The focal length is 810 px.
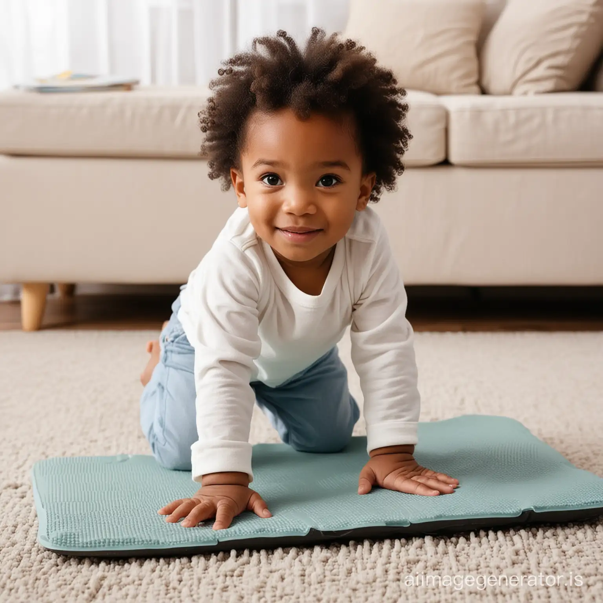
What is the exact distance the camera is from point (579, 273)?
1771 millimetres

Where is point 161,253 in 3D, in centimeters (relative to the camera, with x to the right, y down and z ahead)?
(-31, -11, 177)

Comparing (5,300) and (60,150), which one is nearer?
(60,150)

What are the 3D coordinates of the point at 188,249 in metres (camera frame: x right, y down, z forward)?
(-0.25, -0.11, 1.77)

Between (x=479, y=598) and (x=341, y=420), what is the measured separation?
1.34ft

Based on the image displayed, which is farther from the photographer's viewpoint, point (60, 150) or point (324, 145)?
point (60, 150)

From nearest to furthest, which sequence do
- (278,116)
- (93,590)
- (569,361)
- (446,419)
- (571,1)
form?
(93,590)
(278,116)
(446,419)
(569,361)
(571,1)

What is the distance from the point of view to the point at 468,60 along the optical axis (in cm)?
213

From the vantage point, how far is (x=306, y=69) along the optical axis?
858mm

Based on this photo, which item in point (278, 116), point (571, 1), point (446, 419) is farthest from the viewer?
point (571, 1)

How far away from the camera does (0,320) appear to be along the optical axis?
198 centimetres

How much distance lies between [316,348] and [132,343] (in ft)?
2.64

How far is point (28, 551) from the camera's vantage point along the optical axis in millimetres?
796

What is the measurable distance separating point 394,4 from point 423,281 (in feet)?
2.84

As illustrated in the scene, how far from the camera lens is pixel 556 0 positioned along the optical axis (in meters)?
2.00

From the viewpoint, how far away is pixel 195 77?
99.5 inches

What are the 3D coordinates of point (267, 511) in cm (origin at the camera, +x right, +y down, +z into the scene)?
(-3, 21, 83)

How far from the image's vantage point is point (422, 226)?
68.9 inches

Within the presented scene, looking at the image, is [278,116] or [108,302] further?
[108,302]

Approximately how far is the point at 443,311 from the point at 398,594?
1388 millimetres

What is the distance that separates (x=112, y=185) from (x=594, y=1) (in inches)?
48.3

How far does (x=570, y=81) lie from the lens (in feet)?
6.56

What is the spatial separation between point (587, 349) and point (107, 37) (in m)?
1.69
